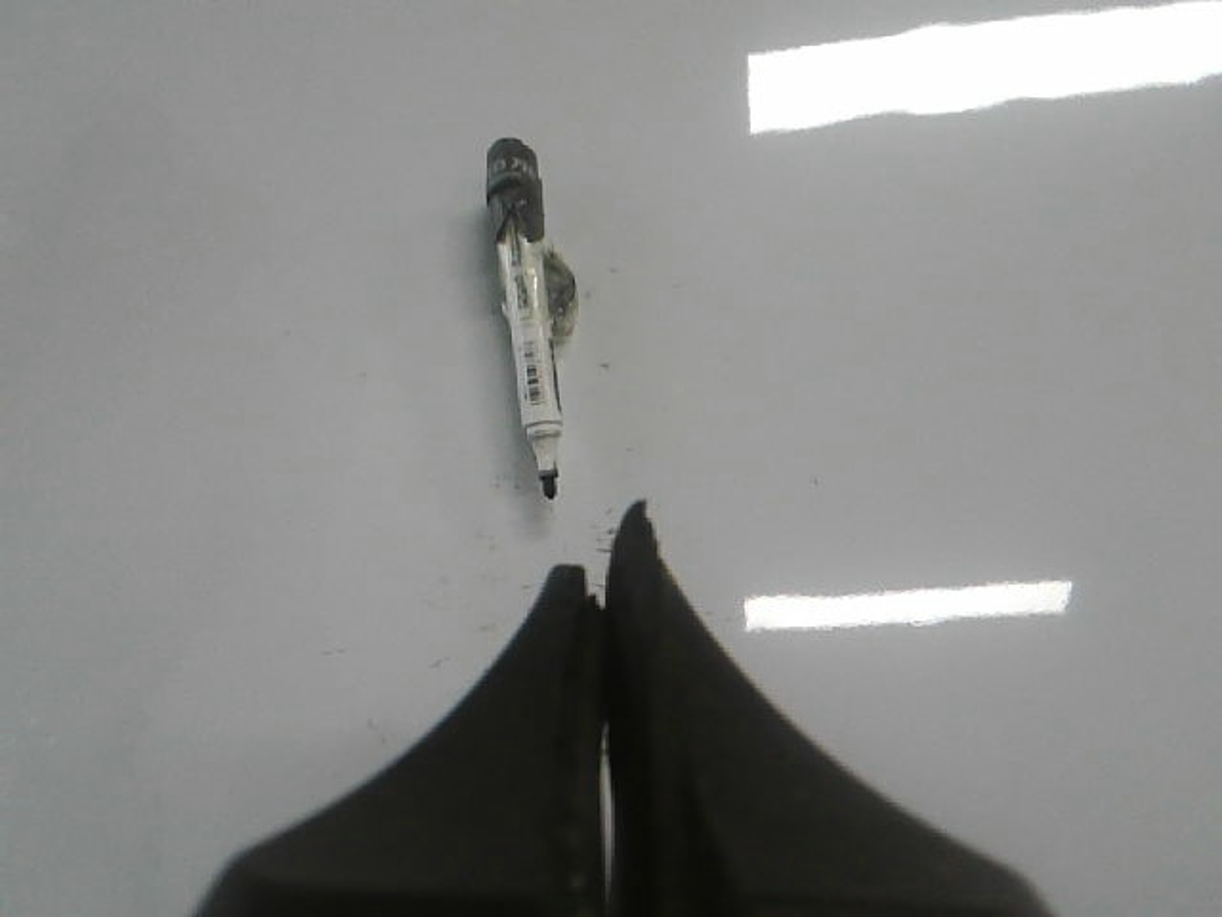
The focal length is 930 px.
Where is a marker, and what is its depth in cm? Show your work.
Location: (527, 344)
Opposite edges: (515, 140), (560, 440)
Apparent size = √((560 − 515)² + (440 − 140)²) = 303 px
Physical size ≈ 11.2 cm
Depth = focal length × physical size ÷ apparent size = 930 × 11.2 ÷ 303 = 34.4 cm
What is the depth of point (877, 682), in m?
0.32
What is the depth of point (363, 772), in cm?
32.9
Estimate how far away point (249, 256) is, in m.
0.39
